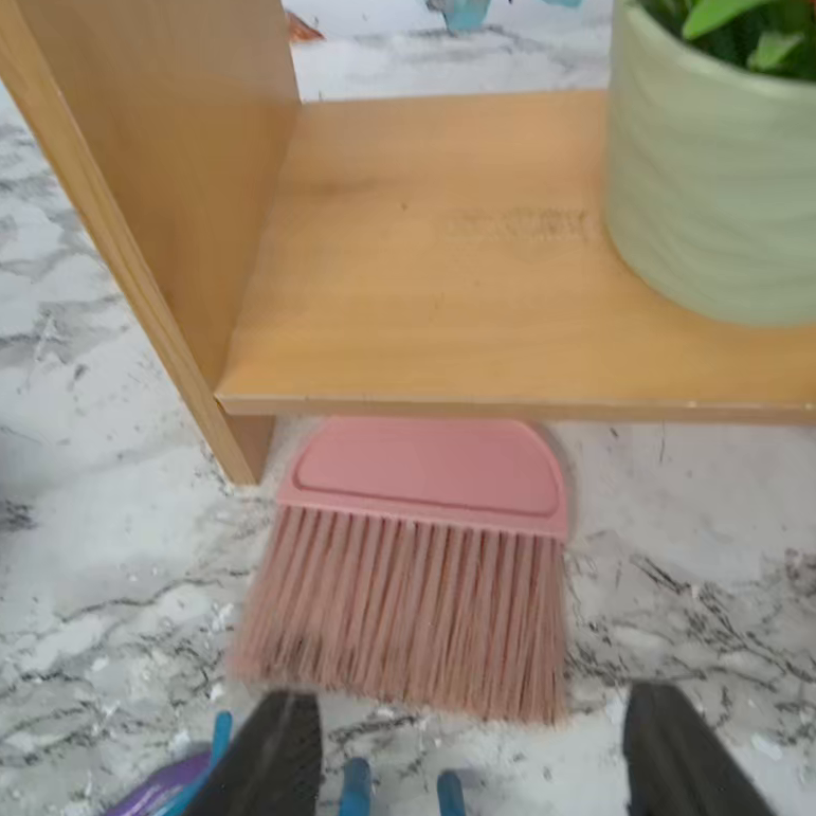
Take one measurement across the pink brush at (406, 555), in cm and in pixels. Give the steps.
Physical span ≈ 11.8 cm
Opposite edges: (270, 536), (564, 578)
Span in the image = √((564 − 270)² + (578 − 536)²) = 297 px
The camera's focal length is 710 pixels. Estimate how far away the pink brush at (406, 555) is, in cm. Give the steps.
Depth = focal length × physical span / span in the image = 710 × 11.8 / 297 = 28.2 cm
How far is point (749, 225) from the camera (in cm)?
19.9
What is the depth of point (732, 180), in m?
0.189
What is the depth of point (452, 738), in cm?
24.8
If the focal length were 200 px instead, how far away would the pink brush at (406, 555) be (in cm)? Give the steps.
Depth = focal length × physical span / span in the image = 200 × 11.8 / 297 = 7.9 cm
